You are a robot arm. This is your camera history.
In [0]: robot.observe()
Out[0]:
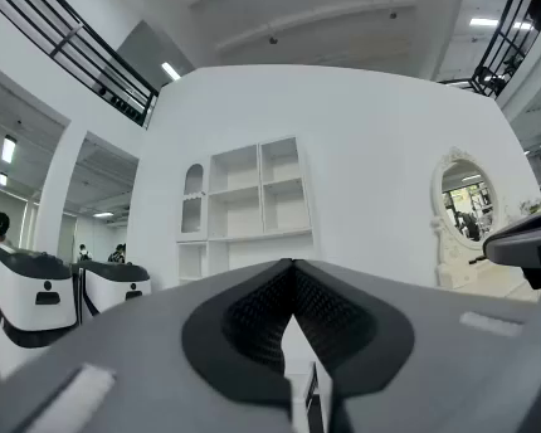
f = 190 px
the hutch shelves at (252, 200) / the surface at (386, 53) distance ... 5.37 m
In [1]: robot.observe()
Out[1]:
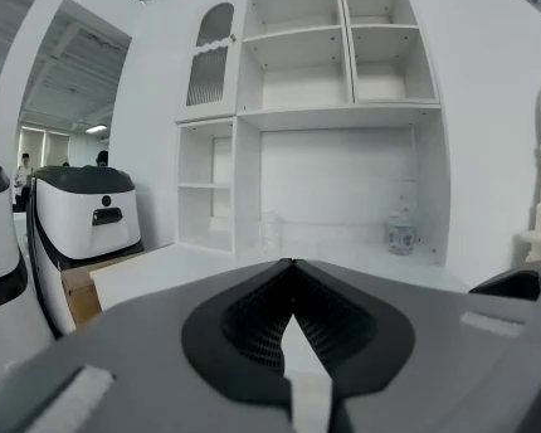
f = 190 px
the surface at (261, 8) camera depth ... 0.55 m
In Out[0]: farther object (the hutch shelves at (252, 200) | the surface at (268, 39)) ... the surface at (268, 39)
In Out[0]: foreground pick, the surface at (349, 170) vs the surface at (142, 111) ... the surface at (349, 170)
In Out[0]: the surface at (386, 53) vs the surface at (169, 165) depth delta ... 1.30 m
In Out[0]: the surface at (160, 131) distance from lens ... 2.09 m
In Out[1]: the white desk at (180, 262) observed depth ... 0.63 m
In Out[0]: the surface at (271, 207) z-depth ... 1.28 m
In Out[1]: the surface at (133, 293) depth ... 0.43 m
